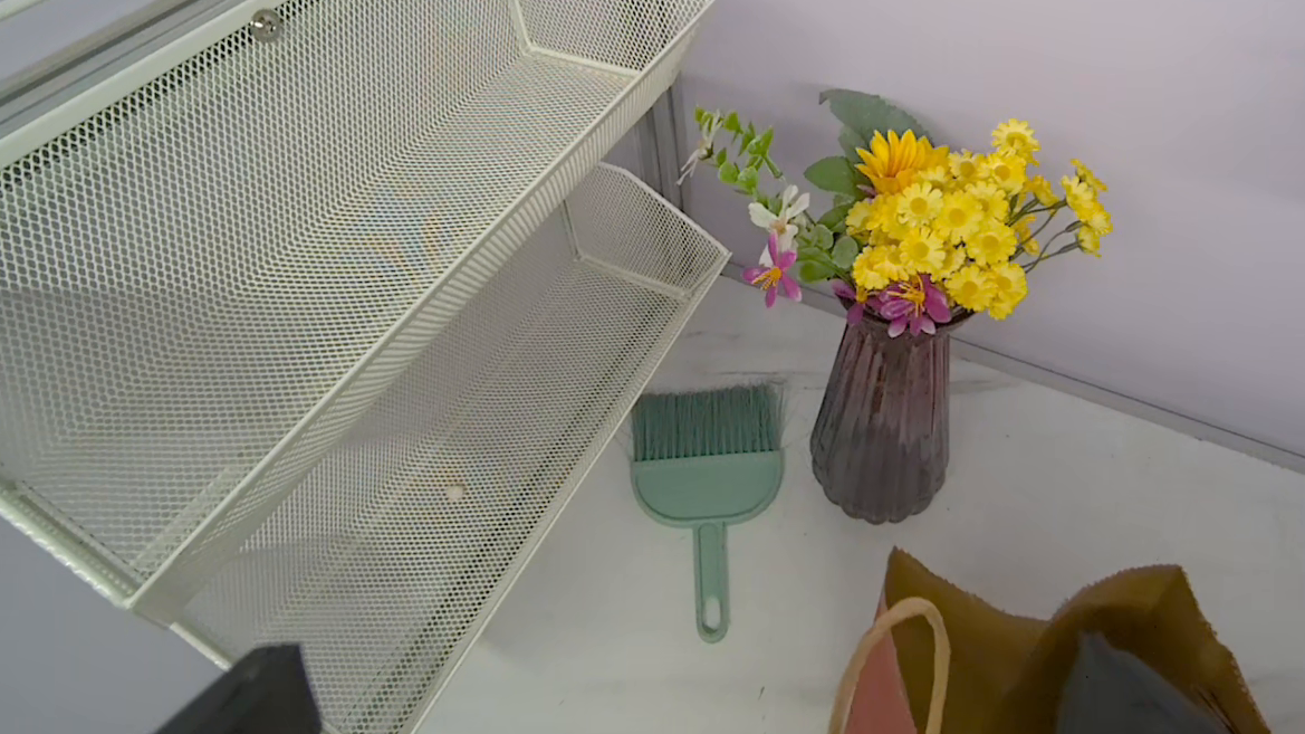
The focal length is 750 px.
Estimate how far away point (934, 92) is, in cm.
56.1
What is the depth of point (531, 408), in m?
0.506
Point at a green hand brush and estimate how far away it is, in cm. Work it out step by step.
Pixel: (707, 463)
Endpoints: (704, 391), (714, 641)
Size in the image = √((714 − 704)² + (641 − 391)²) = 250 px
True size ≈ 18.7 cm
Distance = focal length × true size ÷ size in the image = 750 × 18.7 ÷ 250 = 56.1 cm
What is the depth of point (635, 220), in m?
0.529
